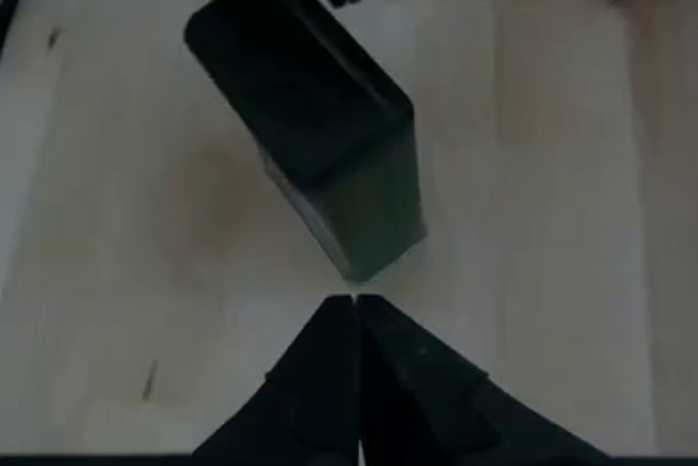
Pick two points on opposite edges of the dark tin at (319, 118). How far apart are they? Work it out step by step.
Physical size ≈ 3.3 cm
Endpoints: (265, 157), (386, 71)
Size in the image = √((386 − 265)² + (157 − 71)²) = 148 px
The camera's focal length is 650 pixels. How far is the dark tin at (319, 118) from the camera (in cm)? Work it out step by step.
Depth = focal length × physical size ÷ size in the image = 650 × 3.3 ÷ 148 = 14.5 cm
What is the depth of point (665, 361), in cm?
17.9
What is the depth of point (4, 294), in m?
0.233
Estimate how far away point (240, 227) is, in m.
0.222
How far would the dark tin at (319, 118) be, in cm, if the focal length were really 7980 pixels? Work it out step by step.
Depth = focal length × physical size ÷ size in the image = 7980 × 3.3 ÷ 148 = 177.9 cm
